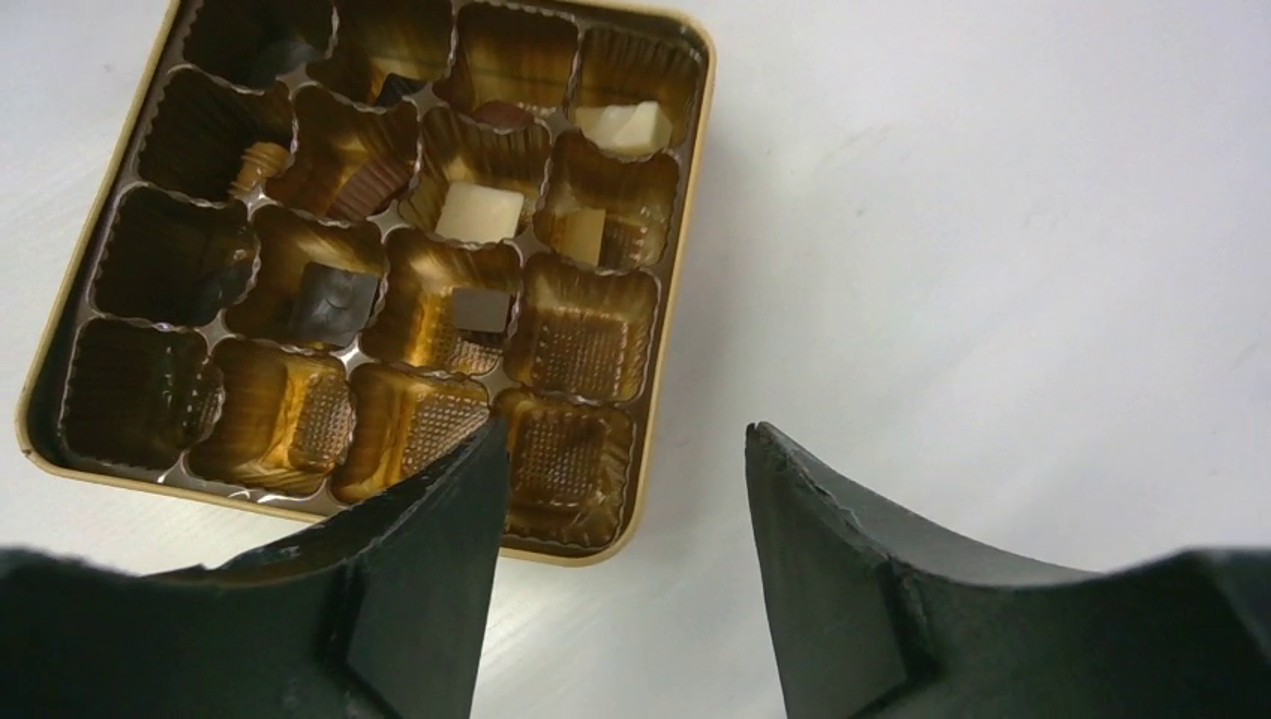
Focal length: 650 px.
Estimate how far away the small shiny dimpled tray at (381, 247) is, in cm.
19.9
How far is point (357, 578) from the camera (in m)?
0.067
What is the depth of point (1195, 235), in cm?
26.3
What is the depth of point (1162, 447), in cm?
24.5
